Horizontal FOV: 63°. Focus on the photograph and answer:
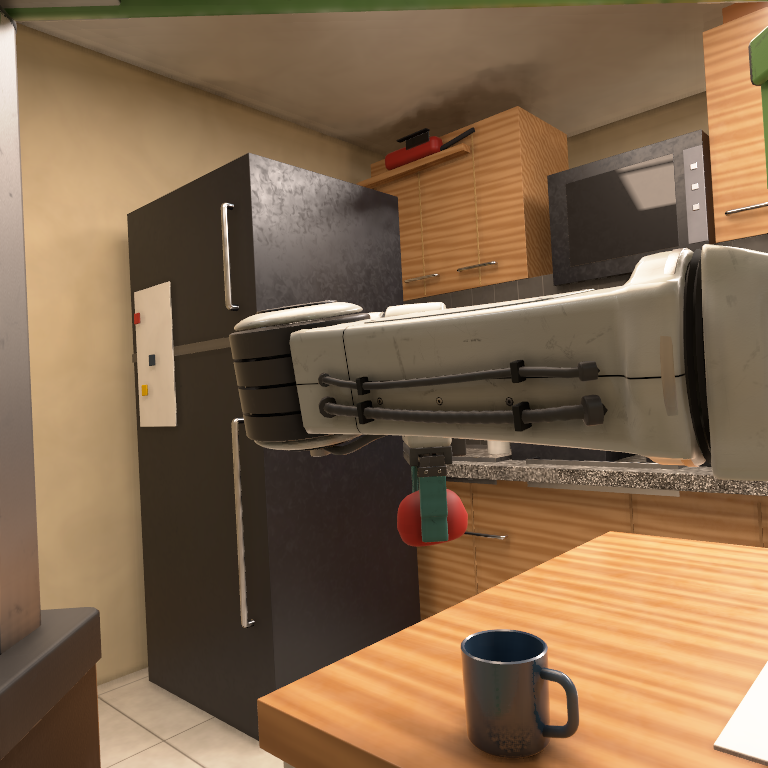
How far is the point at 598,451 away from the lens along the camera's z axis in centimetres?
257.7

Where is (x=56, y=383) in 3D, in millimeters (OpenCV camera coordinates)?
(-1474, -2, 2835)

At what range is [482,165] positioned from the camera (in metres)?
3.544

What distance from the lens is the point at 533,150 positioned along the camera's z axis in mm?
3487

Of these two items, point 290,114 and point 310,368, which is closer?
point 310,368

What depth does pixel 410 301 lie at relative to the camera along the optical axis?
12.914ft

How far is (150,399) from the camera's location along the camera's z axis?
2.822 meters

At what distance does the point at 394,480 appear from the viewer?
110.24 inches

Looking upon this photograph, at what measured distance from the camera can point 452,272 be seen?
3701mm

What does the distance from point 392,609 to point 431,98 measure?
285.2cm

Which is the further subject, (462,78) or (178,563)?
(462,78)

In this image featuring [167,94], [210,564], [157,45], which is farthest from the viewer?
[167,94]

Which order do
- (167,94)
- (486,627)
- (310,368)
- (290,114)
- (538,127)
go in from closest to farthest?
(310,368), (486,627), (167,94), (538,127), (290,114)

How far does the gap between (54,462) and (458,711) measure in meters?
2.608

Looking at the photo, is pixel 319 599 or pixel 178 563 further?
pixel 178 563

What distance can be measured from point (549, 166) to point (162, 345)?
7.768ft

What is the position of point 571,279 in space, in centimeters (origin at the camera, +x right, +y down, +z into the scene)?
(94.4, -52.6, 316.9)

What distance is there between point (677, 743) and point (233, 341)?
594 mm

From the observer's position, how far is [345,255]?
8.685ft

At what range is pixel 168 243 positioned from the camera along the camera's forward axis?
271.0cm

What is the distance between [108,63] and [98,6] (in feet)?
11.197

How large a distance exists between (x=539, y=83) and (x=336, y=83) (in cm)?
116.2

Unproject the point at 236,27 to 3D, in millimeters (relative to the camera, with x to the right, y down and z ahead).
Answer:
(-682, -1649, 2914)
